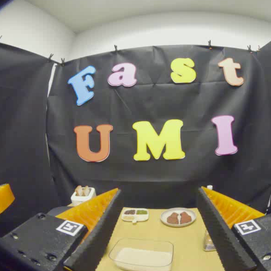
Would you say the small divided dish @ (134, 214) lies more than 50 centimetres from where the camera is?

yes

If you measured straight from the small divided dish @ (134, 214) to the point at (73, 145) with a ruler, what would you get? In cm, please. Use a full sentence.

The direct distance between the small divided dish @ (134, 214) and the point at (73, 145) works out to 72.3 centimetres.

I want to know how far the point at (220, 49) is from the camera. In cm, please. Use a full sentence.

The camera depth at the point at (220, 49) is 97.2 centimetres.

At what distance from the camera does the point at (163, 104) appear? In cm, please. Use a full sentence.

From the viewpoint of this photo, the point at (163, 104) is 101.9 centimetres away.

